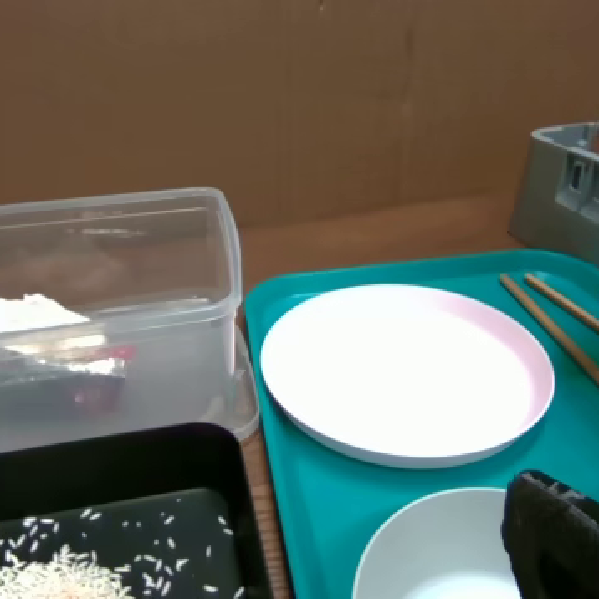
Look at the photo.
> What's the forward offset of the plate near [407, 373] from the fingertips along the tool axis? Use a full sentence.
Along the gripper's pointing direction, the plate near [407, 373] lies ahead of the fingertips by 9.5 inches.
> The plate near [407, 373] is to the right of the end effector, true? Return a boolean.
True
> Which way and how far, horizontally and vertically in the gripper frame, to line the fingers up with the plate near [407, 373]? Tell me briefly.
Go 4.3 inches right and 5.4 inches down.
